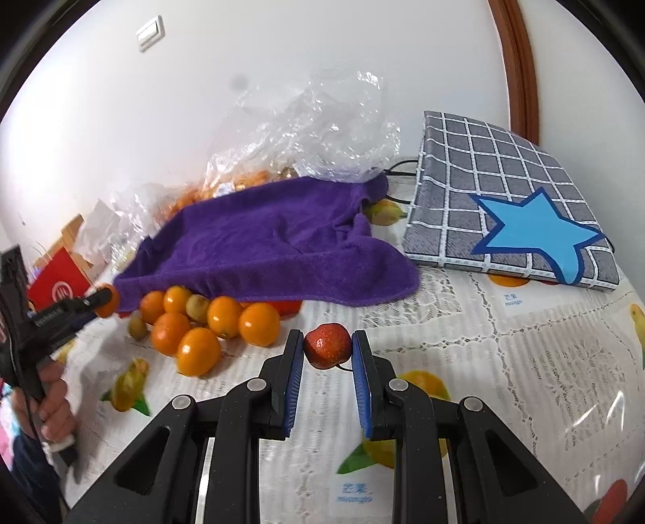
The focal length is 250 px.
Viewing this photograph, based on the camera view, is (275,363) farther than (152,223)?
No

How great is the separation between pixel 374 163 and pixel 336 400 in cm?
28.0

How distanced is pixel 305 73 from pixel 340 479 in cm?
59.2

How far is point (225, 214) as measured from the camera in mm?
384

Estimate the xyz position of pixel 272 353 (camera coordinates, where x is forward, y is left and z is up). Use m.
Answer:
(0.173, 0.040, -0.058)

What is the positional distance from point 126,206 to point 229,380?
0.45 meters

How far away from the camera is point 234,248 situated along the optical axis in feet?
0.97

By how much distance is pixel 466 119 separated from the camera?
311mm

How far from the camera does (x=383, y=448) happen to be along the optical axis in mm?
104

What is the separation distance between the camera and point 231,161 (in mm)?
456

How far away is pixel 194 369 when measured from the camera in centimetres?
15.6

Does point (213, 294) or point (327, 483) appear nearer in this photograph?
point (327, 483)

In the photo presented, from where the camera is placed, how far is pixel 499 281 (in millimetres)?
171

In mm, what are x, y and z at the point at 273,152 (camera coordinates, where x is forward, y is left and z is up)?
(432, 104, 235)

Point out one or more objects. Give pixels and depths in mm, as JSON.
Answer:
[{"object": "towel", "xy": [262, 238], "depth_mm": 297}, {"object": "small red fruit", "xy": [326, 346], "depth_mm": 108}, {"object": "blue star", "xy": [510, 206], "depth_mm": 211}]

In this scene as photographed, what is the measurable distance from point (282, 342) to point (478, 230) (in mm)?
195

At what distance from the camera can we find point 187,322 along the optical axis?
19.2 cm
